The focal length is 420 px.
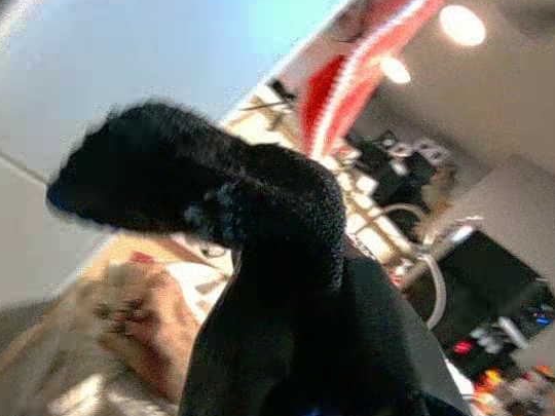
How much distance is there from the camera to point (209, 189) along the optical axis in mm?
63

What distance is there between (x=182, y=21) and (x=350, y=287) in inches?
13.70

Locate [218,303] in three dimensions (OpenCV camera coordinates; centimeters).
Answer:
(-1.0, 1.6, 7.2)

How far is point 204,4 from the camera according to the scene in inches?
13.78

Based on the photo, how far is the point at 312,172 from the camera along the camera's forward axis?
0.217 ft

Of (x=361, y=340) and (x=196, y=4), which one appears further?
(x=196, y=4)

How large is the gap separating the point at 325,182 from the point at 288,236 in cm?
1.1

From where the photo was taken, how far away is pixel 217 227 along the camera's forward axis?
6.5 cm

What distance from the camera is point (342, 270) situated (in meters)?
0.06

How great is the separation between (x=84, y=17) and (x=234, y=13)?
12.4 centimetres

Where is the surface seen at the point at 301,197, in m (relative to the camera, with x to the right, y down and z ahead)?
(0.004, -0.002, 0.062)

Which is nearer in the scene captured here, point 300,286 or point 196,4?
point 300,286

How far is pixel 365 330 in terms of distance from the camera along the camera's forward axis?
5.9 cm

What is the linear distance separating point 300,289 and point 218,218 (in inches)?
0.65

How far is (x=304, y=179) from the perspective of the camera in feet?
0.21

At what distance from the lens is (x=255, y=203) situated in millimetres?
61

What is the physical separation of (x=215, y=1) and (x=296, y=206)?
0.34m

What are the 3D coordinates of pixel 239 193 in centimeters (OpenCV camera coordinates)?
(-0.6, -0.2, 6.2)

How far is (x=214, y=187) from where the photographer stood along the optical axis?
6.3cm

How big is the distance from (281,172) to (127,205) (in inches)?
1.02
